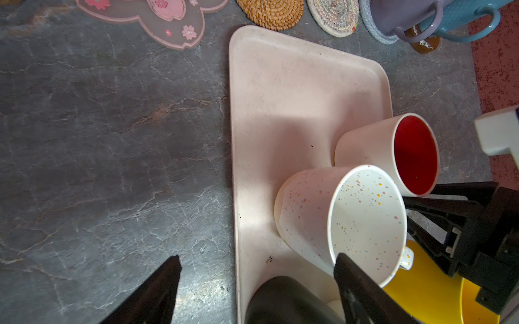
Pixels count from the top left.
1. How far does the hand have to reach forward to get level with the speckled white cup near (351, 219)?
The speckled white cup near (351, 219): 3.5 inches.
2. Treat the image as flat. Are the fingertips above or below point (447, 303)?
In the image, the fingertips are above point (447, 303).
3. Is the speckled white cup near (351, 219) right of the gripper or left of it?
Looks like right.
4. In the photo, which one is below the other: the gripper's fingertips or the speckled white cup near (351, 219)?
The gripper's fingertips appear below the speckled white cup near (351, 219) in the photo.
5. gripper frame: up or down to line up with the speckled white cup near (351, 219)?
It's down in the gripper's frame.
